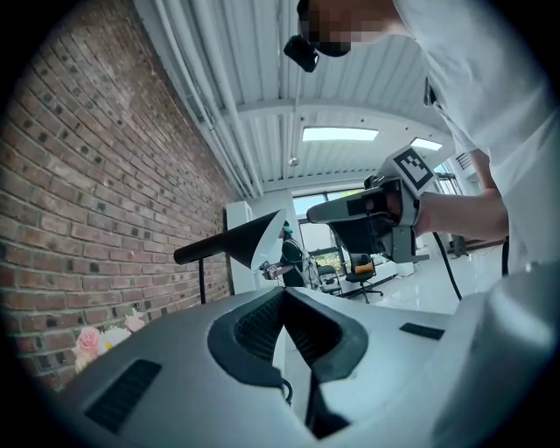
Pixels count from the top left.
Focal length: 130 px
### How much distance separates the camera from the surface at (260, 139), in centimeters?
190.2 centimeters

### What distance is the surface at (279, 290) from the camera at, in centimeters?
9.9 centimeters

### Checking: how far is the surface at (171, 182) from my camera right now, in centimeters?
74.5 centimeters

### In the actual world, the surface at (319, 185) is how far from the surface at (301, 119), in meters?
1.831 meters

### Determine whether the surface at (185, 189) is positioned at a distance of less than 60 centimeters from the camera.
No

